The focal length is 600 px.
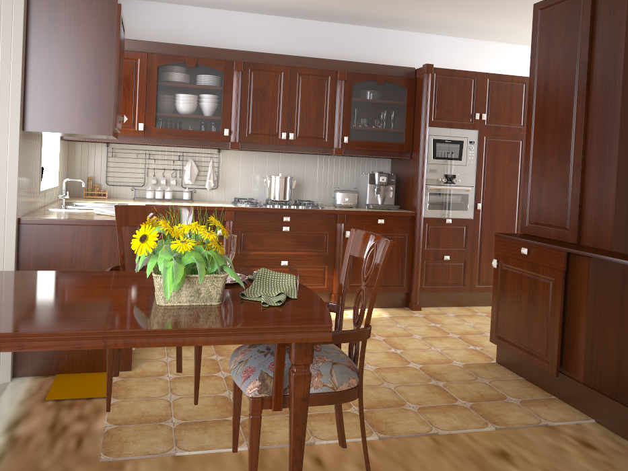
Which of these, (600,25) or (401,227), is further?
(401,227)

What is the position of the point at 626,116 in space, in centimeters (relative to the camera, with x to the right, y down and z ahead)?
(155, -59, 292)

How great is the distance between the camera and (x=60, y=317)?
1.44m

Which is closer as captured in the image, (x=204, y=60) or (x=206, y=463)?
(x=206, y=463)

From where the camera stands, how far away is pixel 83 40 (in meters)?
3.01

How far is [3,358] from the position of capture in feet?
9.90

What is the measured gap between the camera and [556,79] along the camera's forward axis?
3.32 meters

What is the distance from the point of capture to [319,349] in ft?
5.98

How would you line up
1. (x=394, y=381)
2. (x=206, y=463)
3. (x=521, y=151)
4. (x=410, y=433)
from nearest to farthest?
(x=206, y=463)
(x=410, y=433)
(x=394, y=381)
(x=521, y=151)

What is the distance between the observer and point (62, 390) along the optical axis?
2.96 meters

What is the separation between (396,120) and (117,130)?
8.01ft

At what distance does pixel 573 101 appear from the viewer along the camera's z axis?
10.5 feet

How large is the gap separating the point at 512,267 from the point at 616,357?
704 mm

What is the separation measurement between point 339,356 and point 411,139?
3.48m

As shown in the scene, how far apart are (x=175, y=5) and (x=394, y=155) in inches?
87.4

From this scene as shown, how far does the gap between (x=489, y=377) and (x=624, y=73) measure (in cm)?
179

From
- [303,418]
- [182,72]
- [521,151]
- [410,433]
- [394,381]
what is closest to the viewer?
[303,418]

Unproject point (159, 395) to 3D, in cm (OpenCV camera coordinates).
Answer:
(-75, 77, 296)

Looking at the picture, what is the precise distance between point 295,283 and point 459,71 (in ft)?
11.9

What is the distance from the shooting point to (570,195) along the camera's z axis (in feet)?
10.6

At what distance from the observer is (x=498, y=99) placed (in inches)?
199

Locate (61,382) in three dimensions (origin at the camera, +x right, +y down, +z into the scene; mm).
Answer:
(-1268, 735, 3062)

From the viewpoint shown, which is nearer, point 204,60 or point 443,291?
point 204,60
